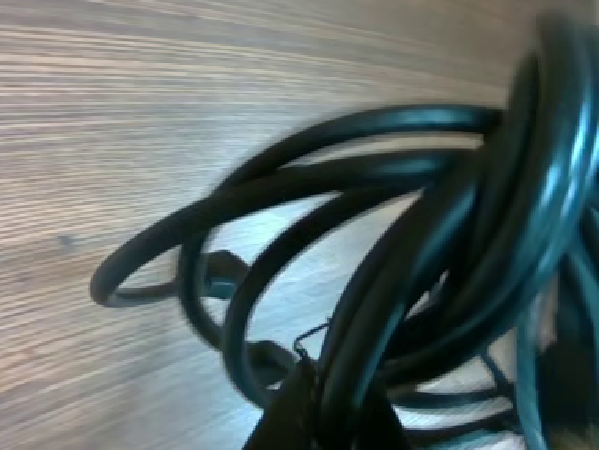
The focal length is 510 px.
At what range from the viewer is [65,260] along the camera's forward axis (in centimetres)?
23.7

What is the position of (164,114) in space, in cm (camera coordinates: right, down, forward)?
(-7.0, -5.8, 26.8)

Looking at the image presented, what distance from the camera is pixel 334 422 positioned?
78 mm

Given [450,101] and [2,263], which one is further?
[450,101]

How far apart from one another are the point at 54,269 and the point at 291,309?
142 millimetres

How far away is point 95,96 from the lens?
245 millimetres

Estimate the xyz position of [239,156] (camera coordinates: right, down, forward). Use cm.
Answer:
(-3.4, -4.0, 29.9)

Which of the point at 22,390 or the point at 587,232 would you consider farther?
the point at 22,390

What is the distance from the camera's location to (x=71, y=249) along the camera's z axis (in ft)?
0.783

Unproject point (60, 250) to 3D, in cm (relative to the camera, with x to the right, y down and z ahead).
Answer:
(-10.6, 1.1, 23.6)

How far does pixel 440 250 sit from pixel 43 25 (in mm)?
223

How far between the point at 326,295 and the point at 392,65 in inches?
7.37

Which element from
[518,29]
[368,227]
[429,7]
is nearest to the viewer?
[368,227]

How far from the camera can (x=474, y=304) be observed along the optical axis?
0.078 meters

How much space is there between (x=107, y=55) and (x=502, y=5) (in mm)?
435

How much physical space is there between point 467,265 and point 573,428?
8.0 cm

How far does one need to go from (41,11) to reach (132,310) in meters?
0.143

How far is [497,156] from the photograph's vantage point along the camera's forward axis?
76 millimetres

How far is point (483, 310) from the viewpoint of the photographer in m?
0.078

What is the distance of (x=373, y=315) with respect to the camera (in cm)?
7.9

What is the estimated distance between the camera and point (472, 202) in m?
0.077

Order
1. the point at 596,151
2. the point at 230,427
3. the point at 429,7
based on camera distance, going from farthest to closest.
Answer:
the point at 429,7 → the point at 230,427 → the point at 596,151
